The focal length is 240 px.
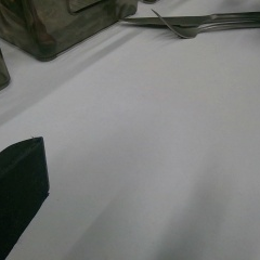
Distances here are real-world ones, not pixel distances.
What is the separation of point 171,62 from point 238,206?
14.8cm

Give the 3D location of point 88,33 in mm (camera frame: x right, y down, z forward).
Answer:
(-42, -98, 238)

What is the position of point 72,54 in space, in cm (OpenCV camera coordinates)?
(-5.5, -7.2, 22.6)

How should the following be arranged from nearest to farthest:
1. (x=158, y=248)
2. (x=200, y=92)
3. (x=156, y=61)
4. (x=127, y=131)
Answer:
(x=158, y=248), (x=127, y=131), (x=200, y=92), (x=156, y=61)

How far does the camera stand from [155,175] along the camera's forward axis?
0.15m

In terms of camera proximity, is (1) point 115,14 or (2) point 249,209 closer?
(2) point 249,209

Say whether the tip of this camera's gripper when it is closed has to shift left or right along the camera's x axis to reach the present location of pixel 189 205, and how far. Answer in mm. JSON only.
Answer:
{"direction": "right", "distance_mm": 20}

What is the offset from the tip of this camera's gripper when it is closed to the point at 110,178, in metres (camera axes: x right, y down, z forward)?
(-0.027, 0.022, 0.034)

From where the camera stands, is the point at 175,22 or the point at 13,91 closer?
the point at 13,91

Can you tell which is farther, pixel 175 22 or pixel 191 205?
pixel 175 22

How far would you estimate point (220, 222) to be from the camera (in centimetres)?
13.3

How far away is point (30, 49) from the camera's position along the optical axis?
0.700ft

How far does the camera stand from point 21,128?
167mm

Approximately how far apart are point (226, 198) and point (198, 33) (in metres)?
0.21

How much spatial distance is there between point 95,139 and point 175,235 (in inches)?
3.17

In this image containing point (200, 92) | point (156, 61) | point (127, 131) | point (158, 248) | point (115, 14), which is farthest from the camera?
point (115, 14)

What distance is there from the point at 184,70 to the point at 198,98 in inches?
1.56

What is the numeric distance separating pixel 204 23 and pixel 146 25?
0.238 feet

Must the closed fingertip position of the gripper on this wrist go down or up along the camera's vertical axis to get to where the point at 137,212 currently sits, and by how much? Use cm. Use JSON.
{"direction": "down", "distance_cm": 4.0}

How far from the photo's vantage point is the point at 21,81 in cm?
19.8

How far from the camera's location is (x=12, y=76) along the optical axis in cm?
20.1

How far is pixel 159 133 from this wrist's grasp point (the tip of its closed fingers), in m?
0.06

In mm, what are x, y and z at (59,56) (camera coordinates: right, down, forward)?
(-66, -68, 223)

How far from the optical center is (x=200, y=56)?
0.24 metres

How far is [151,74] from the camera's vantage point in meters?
0.22

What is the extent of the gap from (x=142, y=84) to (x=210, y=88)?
0.06m

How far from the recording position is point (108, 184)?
144 millimetres
